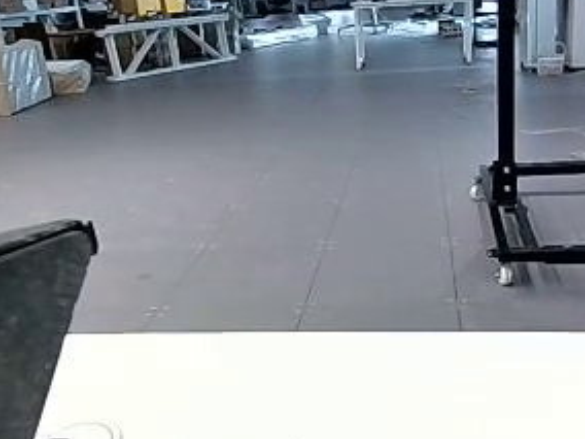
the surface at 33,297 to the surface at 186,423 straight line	34.1 cm
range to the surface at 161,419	41.0 cm
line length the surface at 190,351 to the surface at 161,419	7.2 cm
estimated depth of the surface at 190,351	47.5 cm
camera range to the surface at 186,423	40.3 cm
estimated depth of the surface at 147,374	45.7 cm
